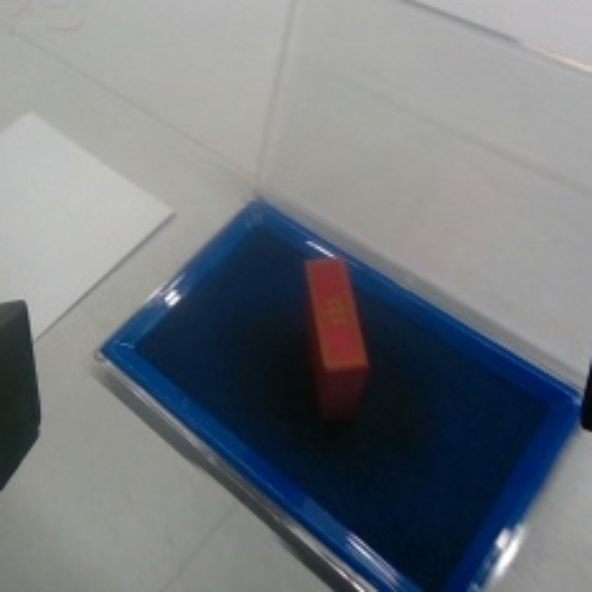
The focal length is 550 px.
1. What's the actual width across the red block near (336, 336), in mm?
12 mm
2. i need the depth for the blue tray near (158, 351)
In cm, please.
18.5 cm
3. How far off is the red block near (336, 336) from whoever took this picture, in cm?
13.6 cm
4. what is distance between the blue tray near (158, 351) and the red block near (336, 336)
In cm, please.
7.2 cm
